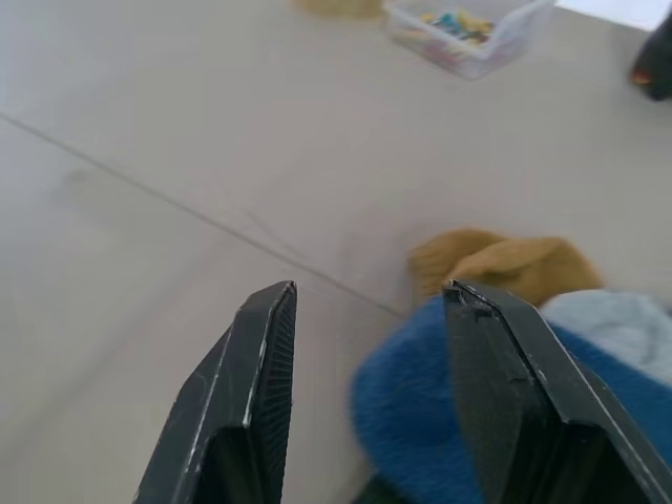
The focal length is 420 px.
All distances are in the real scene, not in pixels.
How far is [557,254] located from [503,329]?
14.8cm

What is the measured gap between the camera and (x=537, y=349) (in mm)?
66

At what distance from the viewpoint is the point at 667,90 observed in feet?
1.070

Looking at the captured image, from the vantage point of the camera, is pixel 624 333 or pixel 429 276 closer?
pixel 624 333

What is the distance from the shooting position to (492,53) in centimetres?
33.0

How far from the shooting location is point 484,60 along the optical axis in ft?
1.098

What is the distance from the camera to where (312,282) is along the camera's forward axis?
0.678 feet

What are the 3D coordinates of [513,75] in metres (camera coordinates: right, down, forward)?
(0.154, -0.148, 0.344)

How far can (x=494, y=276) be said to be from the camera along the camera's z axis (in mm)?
188

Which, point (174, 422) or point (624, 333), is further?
point (624, 333)

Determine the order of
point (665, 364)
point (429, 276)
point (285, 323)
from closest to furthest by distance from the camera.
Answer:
point (285, 323) < point (665, 364) < point (429, 276)

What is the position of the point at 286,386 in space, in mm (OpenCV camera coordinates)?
(-8, 25, 77)

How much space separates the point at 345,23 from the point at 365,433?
1.233 feet

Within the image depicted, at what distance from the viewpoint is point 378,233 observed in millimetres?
228

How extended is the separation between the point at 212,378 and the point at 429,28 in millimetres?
379

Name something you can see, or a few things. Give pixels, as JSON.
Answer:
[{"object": "blue sock", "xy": [410, 404]}]

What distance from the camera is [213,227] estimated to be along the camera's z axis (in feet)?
0.739

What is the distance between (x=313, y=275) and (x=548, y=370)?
0.153 m
